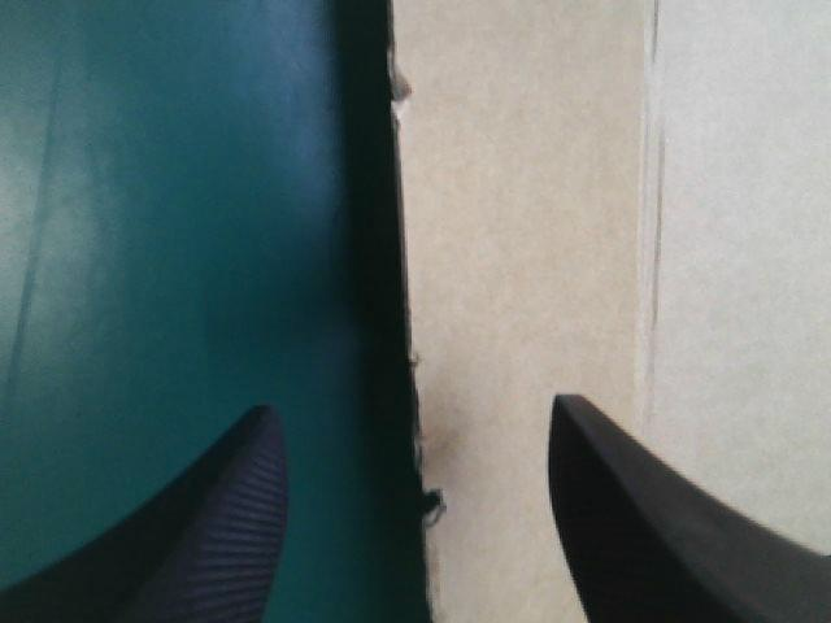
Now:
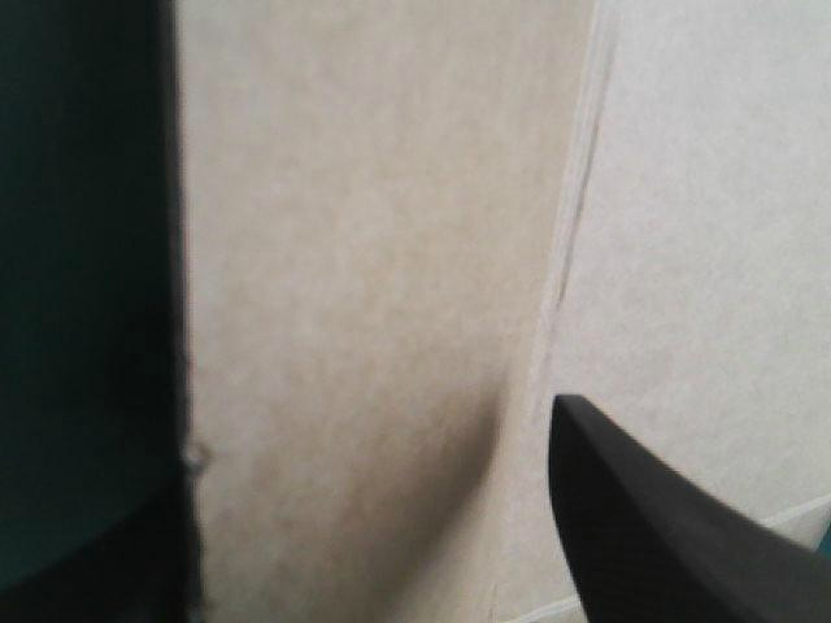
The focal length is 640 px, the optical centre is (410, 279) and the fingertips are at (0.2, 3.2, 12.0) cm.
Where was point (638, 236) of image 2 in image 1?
[712, 271]
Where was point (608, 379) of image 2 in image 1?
[709, 388]
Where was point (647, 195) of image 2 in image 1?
[713, 239]
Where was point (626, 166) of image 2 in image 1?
[690, 219]
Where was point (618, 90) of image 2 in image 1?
[672, 167]
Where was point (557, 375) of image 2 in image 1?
[662, 382]
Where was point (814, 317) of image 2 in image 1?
out of view
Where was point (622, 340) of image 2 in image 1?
[716, 355]
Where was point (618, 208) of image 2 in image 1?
[690, 250]
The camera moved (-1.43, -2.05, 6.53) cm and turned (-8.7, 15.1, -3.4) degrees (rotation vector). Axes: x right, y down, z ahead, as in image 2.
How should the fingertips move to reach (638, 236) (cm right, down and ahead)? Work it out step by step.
Same point in image 1: (712, 271)
Lens distortion: small
Corrected for the turn = (712, 271) rotated by (8.7, -15.1, 3.4) degrees = (529, 189)
Disparity in x = 529 − 638 = -109 px
Pixels from centre = 529 − 410 = 119 px
Depth = (focal length × move right − pixels from centre × move ahead) ÷ disparity = (640 × (-1.43) − 119 × 6.53) ÷ (-109) = (-915.2 − 777.07) ÷ (-109) = -1692.27 ÷ (-109) = 15.5 cm
Right of the camera = (x − centre x) × depth ÷ focal length = (638 − 410) × 15.5 ÷ 640 = 5.5 cm
Down from the camera = (y − centre y) × depth ÷ focal length = (236 − 279) × 15.5 ÷ 640 = -1.0 cm
From the fingertips = (right, down, depth) − fingertips = (5.5, -1.0, 15.5) − (0.2, 3.2, 12.0) = (5.3, -4.2, 3.5) cm
Would closing now pinch that exact spot? no
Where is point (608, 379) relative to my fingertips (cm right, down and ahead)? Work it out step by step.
Same point in image 1: (709, 388)
Lens distortion: small
Corrected for the turn = (709, 388) rotated by (8.7, -15.1, 3.4) degrees = (516, 296)
Disparity in x = 516 − 608 = -92 px
Pixels from centre = 516 − 410 = 106 px
Depth = (focal length × move right − pixels from centre × move ahead) ÷ disparity = (640 × (-1.43) − 106 × 6.53) ÷ (-92) = (-915.2 − 692.18) ÷ (-92) = -1607.38 ÷ (-92) = 17.5 cm
Right of the camera = (x − centre x) × depth ÷ focal length = (608 − 410) × 17.5 ÷ 640 = 5.4 cm
Down from the camera = (y − centre y) × depth ÷ focal length = (379 − 279) × 17.5 ÷ 640 = 2.7 cm
From the fingertips = (right, down, depth) − fingertips = (5.4, 2.7, 17.5) − (0.2, 3.2, 12.0) = (5.2, -0.5, 5.5) cm
Would closing now pinch that exact spot? no
